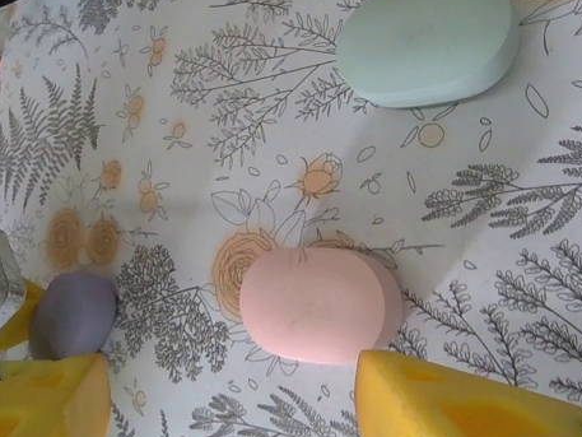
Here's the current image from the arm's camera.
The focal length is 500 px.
Input: Would the green case seen at <427, 38> be cut away before the middle if you cropped the photo bit by bit from its left side? Answer in JSON.
Output: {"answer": "no"}
Input: Turning the picture 90 degrees anticlockwise into portrait, which half would hold the green case seen at <427, 38>, the bottom or top? Answer in JSON.
Output: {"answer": "top"}
